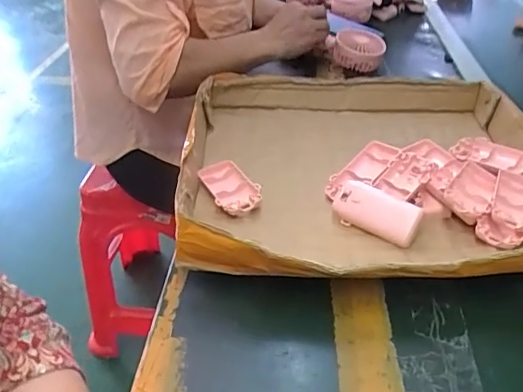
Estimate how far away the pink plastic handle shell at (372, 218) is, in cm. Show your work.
Opposite edges: (335, 197), (416, 234)
True size ≈ 9.2 cm
Size in pixels = √((416 - 335)² + (234 - 197)²) = 89 px
Focal length ≈ 520 px
Depth = focal length × true size / size in pixels = 520 × 9.2 / 89 = 53.8 cm
